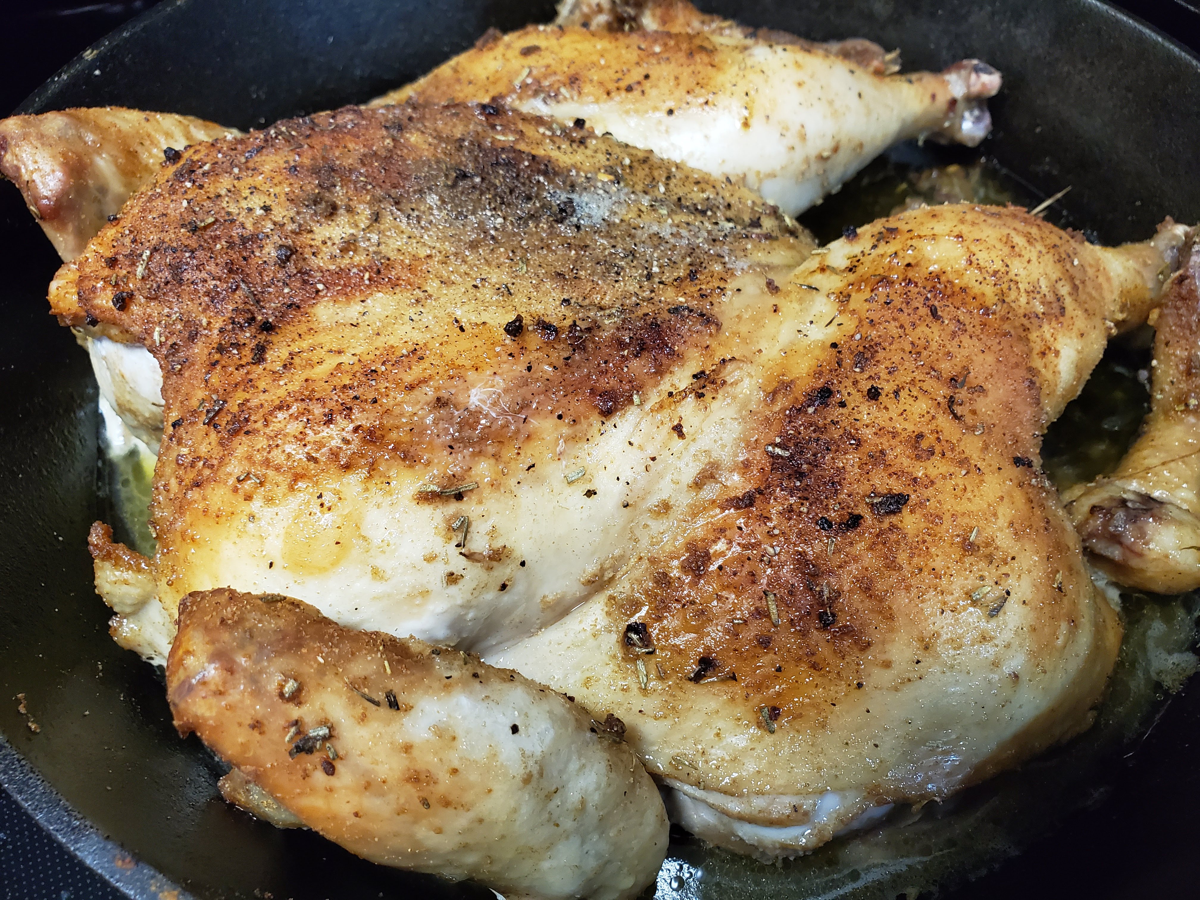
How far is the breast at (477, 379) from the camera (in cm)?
20.4
